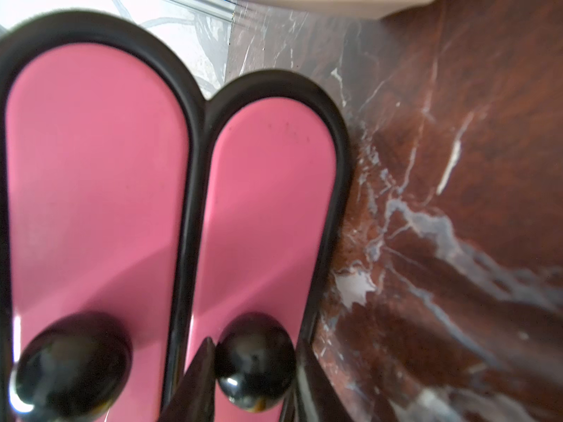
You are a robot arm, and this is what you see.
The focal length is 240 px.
- Give the depth of the bottom drawer at x=273, y=219 relative to the camera. (Unit: metres) A rough figure will do.
- 0.09 m
- Give the depth of the spot at x=210, y=351 relative to the camera. (Unit: metres) A rough figure will do.
- 0.08 m
- Give the depth of the spot at x=94, y=97 relative to the camera. (Unit: metres) A rough figure will do.
- 0.06 m
- Give the depth of the spot at x=401, y=214 relative to the camera. (Unit: metres) A rough figure will do.
- 0.08 m
- Give the depth of the spot at x=202, y=129 relative to the camera. (Unit: metres) A rough figure will do.
- 0.08 m
